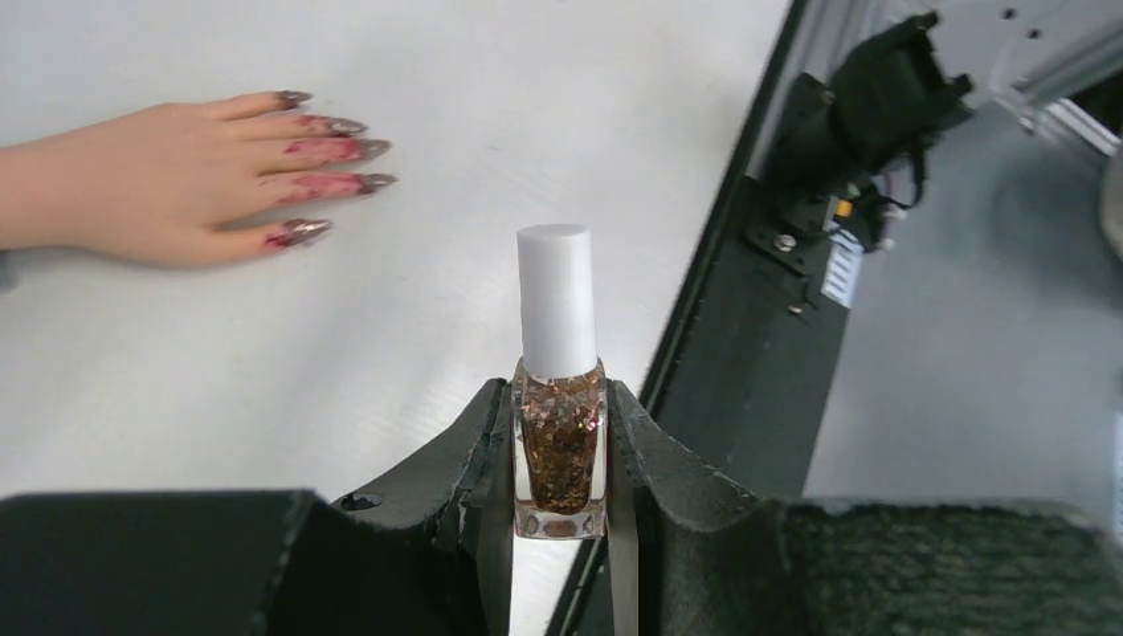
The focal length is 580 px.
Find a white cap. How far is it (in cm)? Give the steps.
Location: (555, 245)
Opposite edges: (553, 226), (561, 376)
Size in the image = √((561 − 553)² + (376 − 226)²) = 150 px
True size ≈ 3.2 cm
Depth = focal length × true size ÷ size in the image = 580 × 3.2 ÷ 150 = 12.4 cm
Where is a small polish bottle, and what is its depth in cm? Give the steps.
Location: (559, 384)
Opposite edges: (560, 225), (560, 538)
Size in the image = 538 − 225 = 313 px
True size ≈ 7.0 cm
Depth = focal length × true size ÷ size in the image = 580 × 7.0 ÷ 313 = 13.0 cm
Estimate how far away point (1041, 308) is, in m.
0.574
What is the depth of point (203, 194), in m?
0.298
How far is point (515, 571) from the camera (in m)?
0.341
